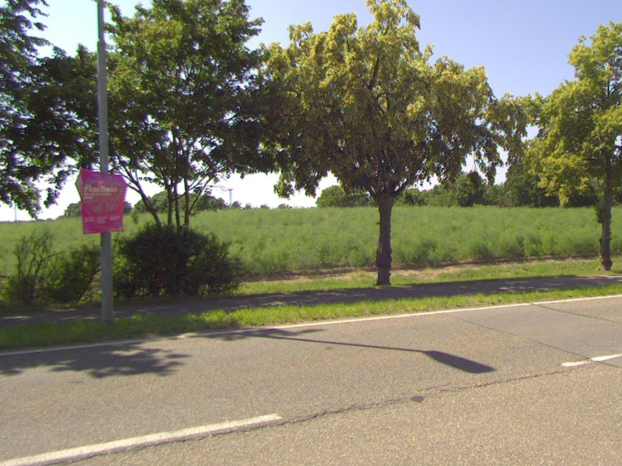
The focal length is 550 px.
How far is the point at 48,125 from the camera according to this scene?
1298 cm

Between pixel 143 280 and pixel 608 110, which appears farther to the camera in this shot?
pixel 608 110

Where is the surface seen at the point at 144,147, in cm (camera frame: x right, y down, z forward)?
(-403, -204, 1403)

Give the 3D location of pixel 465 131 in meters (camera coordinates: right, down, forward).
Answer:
(4.18, -2.62, 14.34)

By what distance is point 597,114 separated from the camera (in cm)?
1623

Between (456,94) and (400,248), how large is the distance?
10.8 metres

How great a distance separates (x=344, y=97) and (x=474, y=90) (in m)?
3.83

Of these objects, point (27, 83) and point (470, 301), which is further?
point (27, 83)

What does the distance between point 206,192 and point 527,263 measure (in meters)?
14.5

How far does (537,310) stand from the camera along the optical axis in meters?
7.84

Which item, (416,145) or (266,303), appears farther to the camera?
(416,145)

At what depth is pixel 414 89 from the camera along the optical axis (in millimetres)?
13056

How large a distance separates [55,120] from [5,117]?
41.3 inches

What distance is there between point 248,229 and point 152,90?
18.5 m

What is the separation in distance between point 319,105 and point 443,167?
3936 millimetres

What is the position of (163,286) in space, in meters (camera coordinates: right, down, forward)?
(-3.25, 1.13, 12.91)

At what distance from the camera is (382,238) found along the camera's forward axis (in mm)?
15726

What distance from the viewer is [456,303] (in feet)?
28.4

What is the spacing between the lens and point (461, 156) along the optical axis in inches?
567

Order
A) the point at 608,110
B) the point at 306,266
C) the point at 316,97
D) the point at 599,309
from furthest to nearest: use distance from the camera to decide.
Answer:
the point at 306,266 → the point at 608,110 → the point at 316,97 → the point at 599,309

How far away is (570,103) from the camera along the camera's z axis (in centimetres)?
1902

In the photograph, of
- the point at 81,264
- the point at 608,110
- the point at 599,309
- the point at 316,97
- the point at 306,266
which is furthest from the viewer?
the point at 306,266

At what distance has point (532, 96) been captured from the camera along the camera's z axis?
19.2 meters
